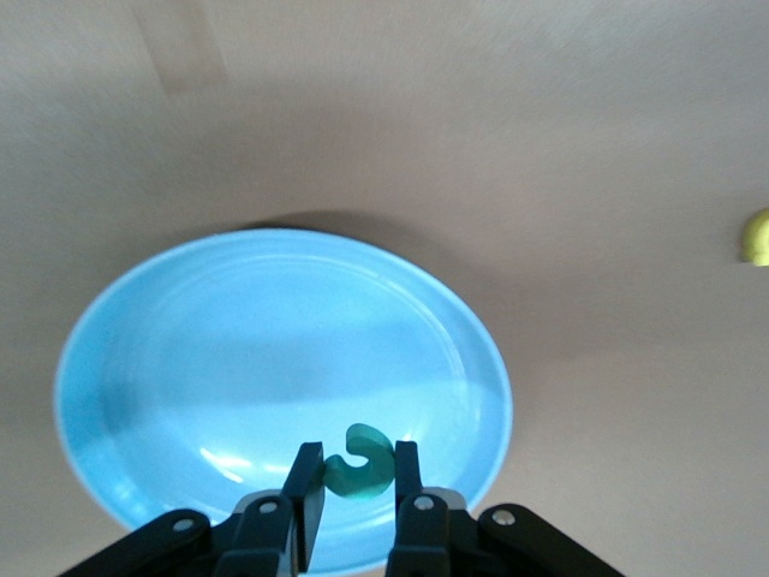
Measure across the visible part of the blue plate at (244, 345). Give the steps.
Actual span ≈ 18.3 cm
Opposite edges: (56, 387), (501, 359)
Span in pixels = sqrt((501 - 56)^2 + (387 - 359)^2) = 446 px
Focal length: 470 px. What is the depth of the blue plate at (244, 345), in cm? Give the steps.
Depth = focal length * actual span / span in pixels = 470 * 18.3 / 446 = 19.3 cm
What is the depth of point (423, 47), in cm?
16.7
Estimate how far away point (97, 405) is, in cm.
20.7
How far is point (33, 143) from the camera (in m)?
0.17
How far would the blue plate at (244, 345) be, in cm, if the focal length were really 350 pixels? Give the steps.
Depth = focal length * actual span / span in pixels = 350 * 18.3 / 446 = 14.4 cm
